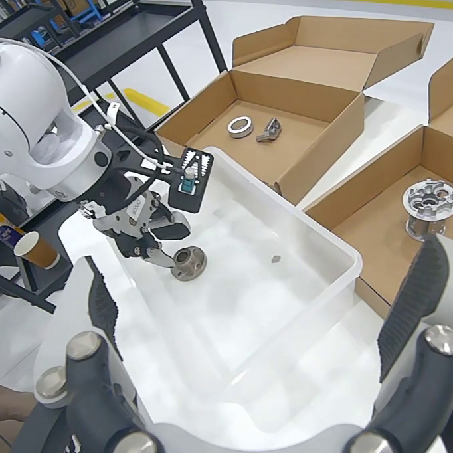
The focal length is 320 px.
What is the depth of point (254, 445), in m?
0.313
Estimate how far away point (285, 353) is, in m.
0.317
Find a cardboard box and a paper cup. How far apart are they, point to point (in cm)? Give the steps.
Cardboard box: pixel (302, 72), depth ≈ 58.5 cm
Paper cup: pixel (30, 247), depth ≈ 83.7 cm
Difference in the image plane ≈ 78.1 cm
Depth difference = 83.7 - 58.5 = 25.2 cm
Total distance = √(difference in the image plane² + depth difference²) = √(78.1² + 25.2²) = 82.1 cm
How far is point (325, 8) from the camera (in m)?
2.071
